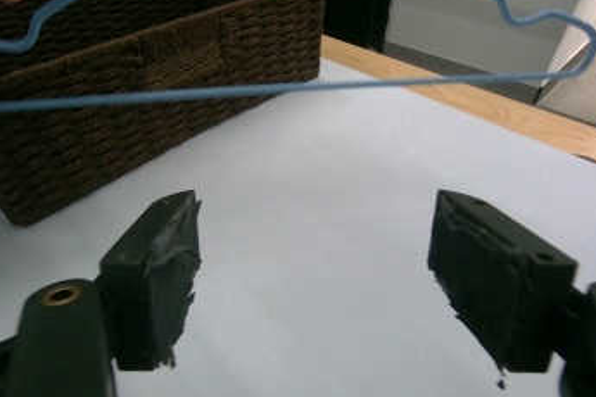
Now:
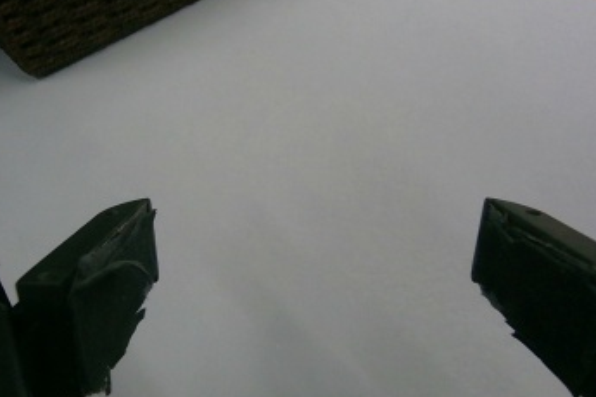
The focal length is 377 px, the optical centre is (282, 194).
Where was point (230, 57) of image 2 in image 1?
[206, 207]
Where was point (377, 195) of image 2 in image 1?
[336, 373]
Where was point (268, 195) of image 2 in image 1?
[229, 372]
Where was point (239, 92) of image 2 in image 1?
[211, 247]
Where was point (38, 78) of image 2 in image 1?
[23, 227]
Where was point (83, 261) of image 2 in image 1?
on the gripper
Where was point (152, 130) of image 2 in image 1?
hidden
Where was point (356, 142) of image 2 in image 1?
[319, 308]
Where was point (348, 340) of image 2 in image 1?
out of view
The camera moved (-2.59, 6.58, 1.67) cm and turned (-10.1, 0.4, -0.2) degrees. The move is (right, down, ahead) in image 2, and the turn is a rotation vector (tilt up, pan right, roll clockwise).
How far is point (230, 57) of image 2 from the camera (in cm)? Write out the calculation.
Match in image 1: (206, 207)
Lens distortion: small
Without the rotation = (206, 207) rotated by (10.1, -0.4, 0.2) degrees = (203, 140)
Disparity in y = 140 − 57 = 83 px
Pixels from centre = 140 − 194 = -54 px
Depth = (focal length × move down − pixels from centre × move ahead) ÷ disparity = (377 × 6.58 − (-54) × 1.67) ÷ 83 = (2480.66 − (-90.18)) ÷ 83 = 2570.84 ÷ 83 = 31.0 cm
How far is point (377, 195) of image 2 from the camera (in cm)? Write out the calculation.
Match in image 1: (336, 373)
Lens distortion: small
Without the rotation = (336, 373) rotated by (10.1, -0.4, 0.2) degrees = (329, 297)
Disparity in y = 297 − 195 = 102 px
Pixels from centre = 297 − 194 = 103 px
Depth = (focal length × move down − pixels from centre × move ahead) ÷ disparity = (377 × 6.58 − 103 × 1.67) ÷ 102 = (2480.66 − 172.01) ÷ 102 = 2308.65 ÷ 102 = 22.6 cm
